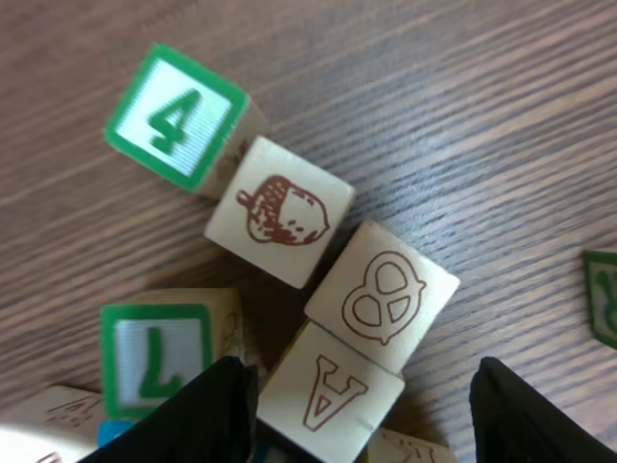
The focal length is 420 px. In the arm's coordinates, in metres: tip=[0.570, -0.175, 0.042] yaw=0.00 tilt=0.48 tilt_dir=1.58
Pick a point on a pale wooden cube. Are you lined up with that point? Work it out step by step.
Pale wooden cube: pixel (328, 396)
Where the gripper would land: (345, 364)
Gap right in the picture ≈ -0.004 m
Gap up in the picture ≈ -0.008 m
Picture right, in the arm's axes = (cos(yaw), sin(yaw)) = (cos(0.00), sin(0.00)) = (1.000, 0.000)
Picture up, in the arm's axes = (-sin(yaw), cos(yaw)) = (0.000, 1.000)
Move = gap right · picture right + gap up · picture up = -0.004 · (1.000, 0.000) + (-0.008) · (0.000, 1.000) = (-0.004, -0.008) m
Goal = tip + move = (0.570, -0.175) + (-0.004, -0.008) = (0.566, -0.183) m
Distance to move = √((-0.004)² + (-0.008)²) = 0.009 m
Lined up (within 0.02 m)? 0.009 < 0.02, so yes
